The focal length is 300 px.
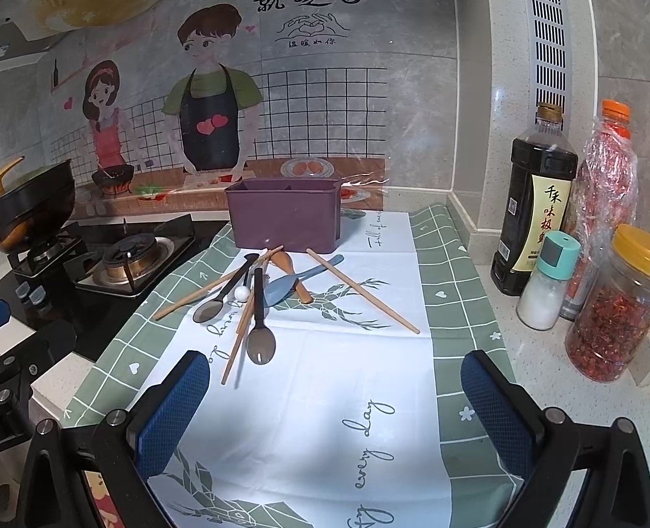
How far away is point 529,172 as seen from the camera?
0.28 m

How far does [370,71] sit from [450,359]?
52.3cm

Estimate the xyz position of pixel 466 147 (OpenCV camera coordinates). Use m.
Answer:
(0.256, -0.215, 0.472)

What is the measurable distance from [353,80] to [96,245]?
702mm

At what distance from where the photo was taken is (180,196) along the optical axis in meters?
0.70

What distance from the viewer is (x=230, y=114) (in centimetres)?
58.0

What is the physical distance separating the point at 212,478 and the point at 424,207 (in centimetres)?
59.4

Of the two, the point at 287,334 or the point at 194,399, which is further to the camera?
the point at 287,334

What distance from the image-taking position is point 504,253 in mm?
360

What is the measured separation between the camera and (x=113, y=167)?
0.69 meters

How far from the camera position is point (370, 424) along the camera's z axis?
0.23 m

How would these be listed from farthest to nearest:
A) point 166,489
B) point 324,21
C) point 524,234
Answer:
1. point 324,21
2. point 524,234
3. point 166,489

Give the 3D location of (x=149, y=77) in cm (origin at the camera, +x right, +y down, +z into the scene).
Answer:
(-44.6, -46.7, 54.5)

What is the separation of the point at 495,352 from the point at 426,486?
158 millimetres

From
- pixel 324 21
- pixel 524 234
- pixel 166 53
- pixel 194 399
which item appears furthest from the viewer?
pixel 166 53

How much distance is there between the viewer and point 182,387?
0.08 metres

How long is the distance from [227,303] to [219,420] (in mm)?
181

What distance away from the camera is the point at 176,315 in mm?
351

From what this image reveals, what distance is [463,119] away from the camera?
47.6 cm

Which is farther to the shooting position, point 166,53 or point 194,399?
point 166,53

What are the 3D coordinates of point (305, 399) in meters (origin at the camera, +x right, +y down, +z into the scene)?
(-0.019, 0.124, 0.253)

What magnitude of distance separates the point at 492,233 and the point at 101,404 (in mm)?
570

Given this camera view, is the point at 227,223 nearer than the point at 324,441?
No
